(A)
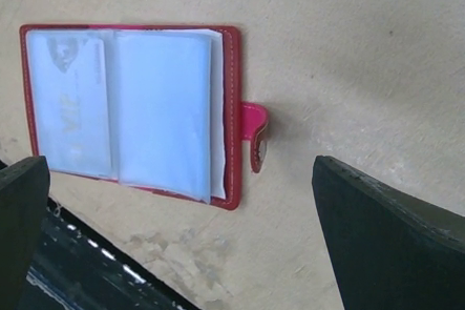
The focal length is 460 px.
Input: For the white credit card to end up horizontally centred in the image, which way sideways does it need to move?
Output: Right
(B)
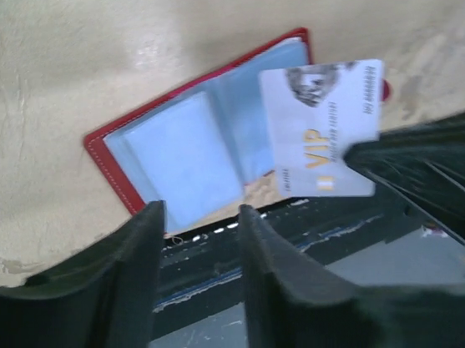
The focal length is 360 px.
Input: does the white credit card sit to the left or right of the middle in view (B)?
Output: Right
